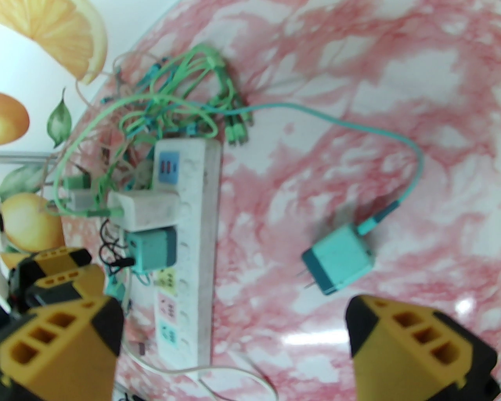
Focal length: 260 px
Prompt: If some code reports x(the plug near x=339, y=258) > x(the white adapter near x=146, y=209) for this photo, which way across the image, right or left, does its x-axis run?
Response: right

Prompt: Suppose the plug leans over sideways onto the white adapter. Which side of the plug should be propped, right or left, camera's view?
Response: left

